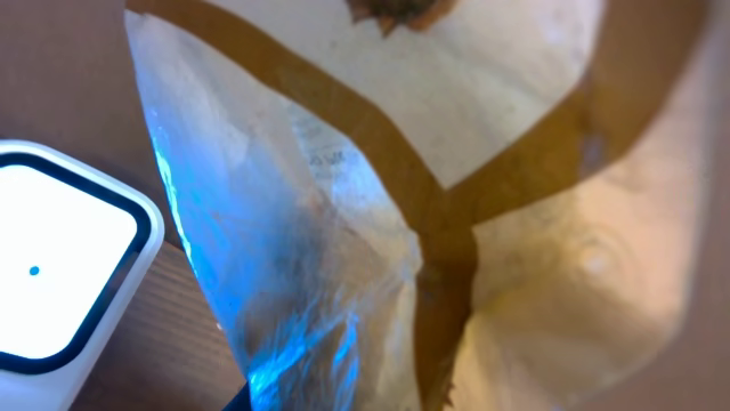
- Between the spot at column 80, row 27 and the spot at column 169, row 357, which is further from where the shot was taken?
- the spot at column 169, row 357
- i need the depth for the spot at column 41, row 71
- 21.8 cm
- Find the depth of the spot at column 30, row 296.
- 15.8 cm
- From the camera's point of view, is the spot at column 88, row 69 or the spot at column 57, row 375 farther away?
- the spot at column 88, row 69
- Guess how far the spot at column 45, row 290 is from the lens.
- 16.1 cm
